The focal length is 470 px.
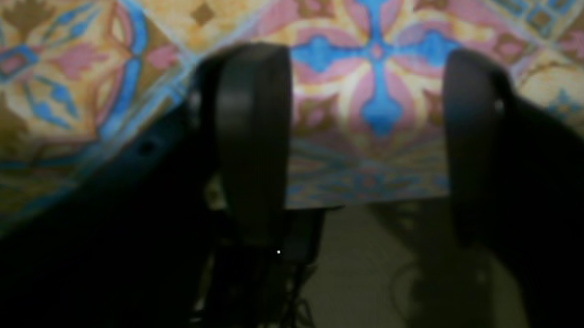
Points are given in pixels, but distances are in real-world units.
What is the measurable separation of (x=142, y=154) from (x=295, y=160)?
0.299 feet

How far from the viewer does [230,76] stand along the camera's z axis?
3.33 inches

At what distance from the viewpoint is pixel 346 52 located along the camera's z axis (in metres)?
0.159

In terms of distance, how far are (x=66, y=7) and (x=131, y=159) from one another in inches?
4.95

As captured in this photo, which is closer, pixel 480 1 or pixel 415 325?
pixel 480 1

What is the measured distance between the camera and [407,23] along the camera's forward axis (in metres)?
0.160

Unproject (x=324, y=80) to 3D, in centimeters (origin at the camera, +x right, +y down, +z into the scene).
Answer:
(1.1, -2.9, 15.6)

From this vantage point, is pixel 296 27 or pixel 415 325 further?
pixel 415 325

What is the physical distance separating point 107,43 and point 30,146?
0.137 feet

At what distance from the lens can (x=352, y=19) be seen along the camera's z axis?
16.3cm

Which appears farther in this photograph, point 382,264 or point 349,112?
point 382,264

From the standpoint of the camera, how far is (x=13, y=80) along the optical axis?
17.0 centimetres

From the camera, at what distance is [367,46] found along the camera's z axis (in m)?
0.159

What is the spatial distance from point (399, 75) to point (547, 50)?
0.055 m

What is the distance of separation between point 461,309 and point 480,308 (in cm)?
3.0

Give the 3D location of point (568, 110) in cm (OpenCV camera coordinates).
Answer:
(9.5, -1.8, 14.6)

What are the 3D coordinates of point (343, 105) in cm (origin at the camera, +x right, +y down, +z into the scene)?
(1.8, -2.0, 15.3)

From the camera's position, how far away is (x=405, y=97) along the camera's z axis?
0.497 feet

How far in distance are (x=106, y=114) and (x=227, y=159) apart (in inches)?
3.60

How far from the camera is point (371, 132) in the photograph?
15.5 cm

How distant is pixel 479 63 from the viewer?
0.090 m
